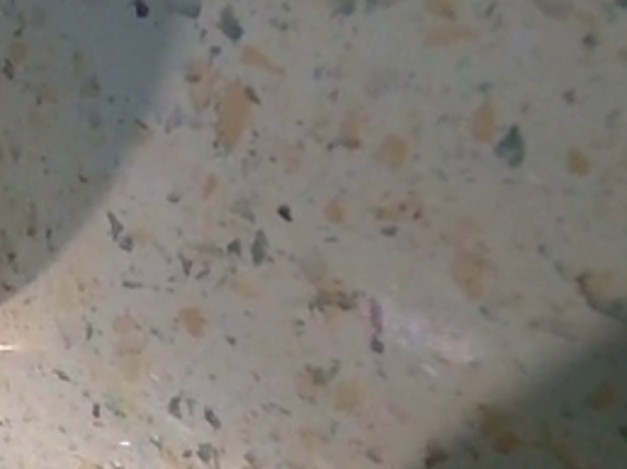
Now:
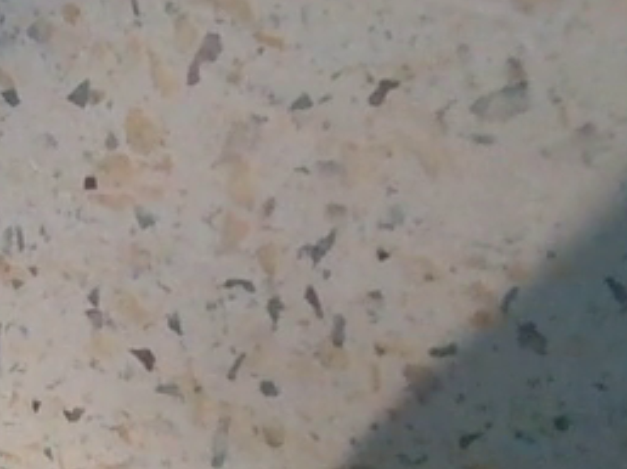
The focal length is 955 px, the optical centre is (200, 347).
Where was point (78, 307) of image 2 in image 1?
out of view
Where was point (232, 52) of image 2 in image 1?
out of view
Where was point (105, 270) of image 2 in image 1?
out of view
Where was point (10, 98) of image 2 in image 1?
out of view
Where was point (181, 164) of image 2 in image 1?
out of view
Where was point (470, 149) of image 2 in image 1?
out of view
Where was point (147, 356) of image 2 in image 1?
out of view
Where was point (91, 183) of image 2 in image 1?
out of view
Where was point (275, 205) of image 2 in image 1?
out of view
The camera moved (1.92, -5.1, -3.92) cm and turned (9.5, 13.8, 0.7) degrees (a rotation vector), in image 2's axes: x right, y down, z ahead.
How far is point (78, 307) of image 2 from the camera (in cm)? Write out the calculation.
Match in image 1: out of view, so can't triangulate
Estimated depth ≈ 9.8 cm
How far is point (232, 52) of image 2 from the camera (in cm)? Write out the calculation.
Match in image 1: out of view, so can't triangulate
Estimated depth ≈ 8.6 cm
